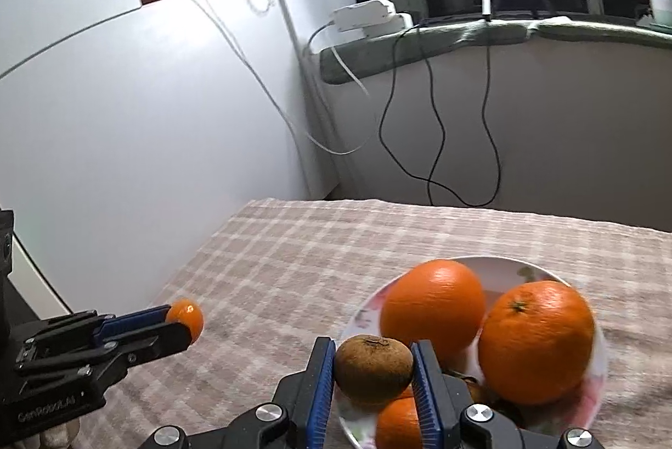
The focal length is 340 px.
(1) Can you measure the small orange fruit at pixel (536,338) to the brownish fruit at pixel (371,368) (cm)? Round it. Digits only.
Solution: 10
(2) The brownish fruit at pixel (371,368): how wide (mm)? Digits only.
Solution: 26
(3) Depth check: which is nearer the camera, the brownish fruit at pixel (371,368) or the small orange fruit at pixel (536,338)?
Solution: brownish fruit
